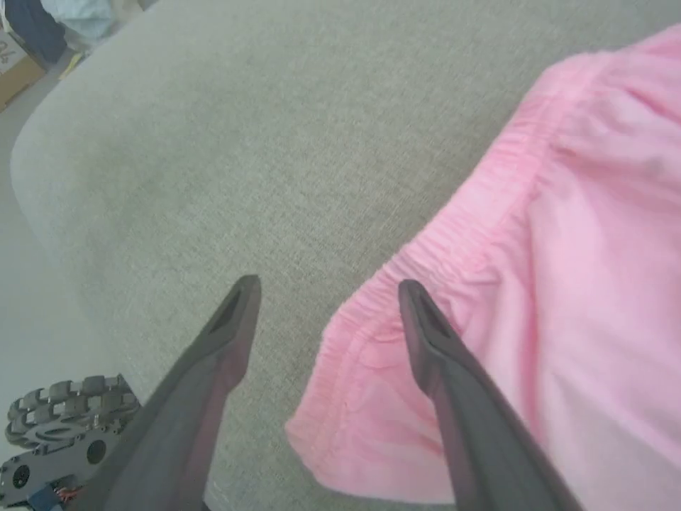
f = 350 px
**i need the depth for point [291, 379]
[m]**
~0.141m

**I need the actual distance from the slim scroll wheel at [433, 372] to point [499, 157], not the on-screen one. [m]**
I don't see any slim scroll wheel in this image.

**How much farther into the scene does point [523, 32] lie than point [511, 150] in m?**
~0.029m

